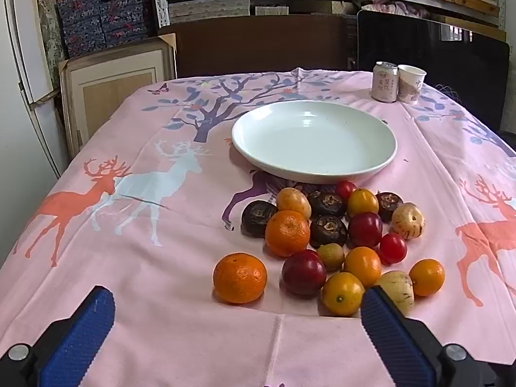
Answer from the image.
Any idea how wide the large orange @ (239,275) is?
roughly 1.8 inches
